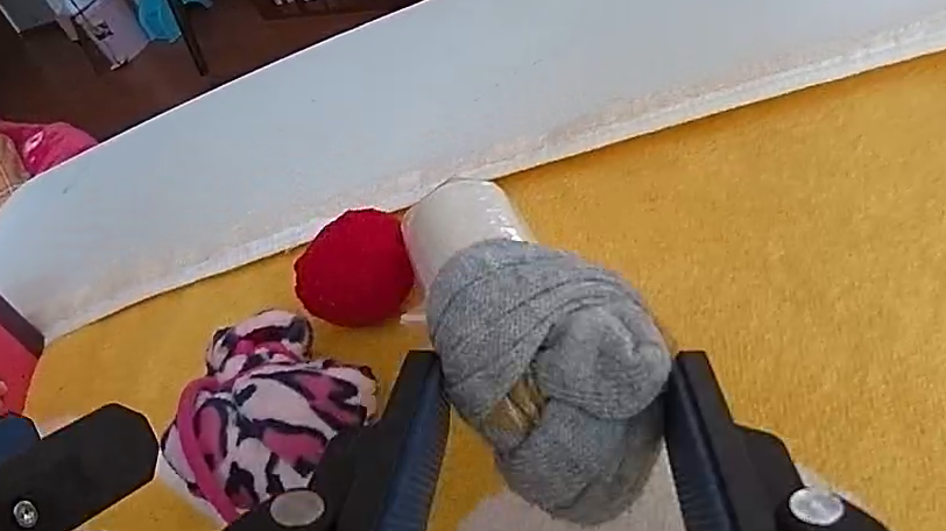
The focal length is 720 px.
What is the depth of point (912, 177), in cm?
19.5
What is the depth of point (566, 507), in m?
0.108
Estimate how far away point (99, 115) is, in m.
2.450
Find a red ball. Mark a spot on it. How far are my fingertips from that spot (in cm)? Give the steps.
Where the fingertips would meet: pixel (558, 386), depth ~ 12.9 cm
Red ball: pixel (357, 268), depth ~ 21.7 cm
Forward = object depth - fingertip depth = 21.7 - 12.9 = 8.8 cm
Right of the fingertips ~ -6.2 cm
Down from the fingertips ~ -1.2 cm
Straight-line distance = sqrt(forward**2 + right**2 + down**2) = sqrt(8.8**2 + (-6.2)**2 + (-1.2)**2) = 10.8 cm
